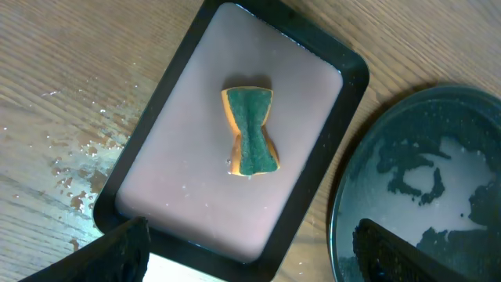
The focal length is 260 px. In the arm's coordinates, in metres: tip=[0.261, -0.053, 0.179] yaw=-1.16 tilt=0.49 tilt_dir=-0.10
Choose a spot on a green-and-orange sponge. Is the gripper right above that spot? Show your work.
Green-and-orange sponge: pixel (250, 130)
Going straight down, the gripper lands at: (207, 167)
Error right in the image ≈ 0.040 m
Error up in the image ≈ 0.041 m
Image right, in the arm's axes = (cos(yaw), sin(yaw)) = (cos(-1.16), sin(-1.16)) = (0.399, -0.917)
Image up, in the arm's axes = (-sin(yaw), cos(yaw)) = (0.917, 0.399)
Move = error right * image right + error up * image up = 0.040 * (0.399, -0.917) + 0.041 * (0.917, 0.399) = (0.054, -0.020) m
New position = tip + move = (0.261, -0.053) + (0.054, -0.020) = (0.315, -0.073) m
Length of the move = sqrt(0.054^2 + (-0.020)^2) = 0.058 m
Lined up (within 0.02 m)? 0.058 >= 0.02, so no
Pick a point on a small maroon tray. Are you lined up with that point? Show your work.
Small maroon tray: pixel (196, 157)
Going straight down, the gripper lands at: (207, 167)
Error right in the image ≈ -0.012 m
Error up in the image ≈ 0.011 m
Image right, in the arm's axes = (cos(yaw), sin(yaw)) = (cos(-1.16), sin(-1.16)) = (0.399, -0.917)
Image up, in the arm's axes = (-sin(yaw), cos(yaw)) = (0.917, 0.399)
Move = error right * image right + error up * image up = -0.012 * (0.399, -0.917) + 0.011 * (0.917, 0.399) = (0.005, 0.015) m
New position = tip + move = (0.261, -0.053) + (0.005, 0.015) = (0.266, -0.038) m
Length of the move = sqrt(0.005^2 + 0.015^2) = 0.016 m
Lined up (within 0.02 m)? 0.016 < 0.02, so yes
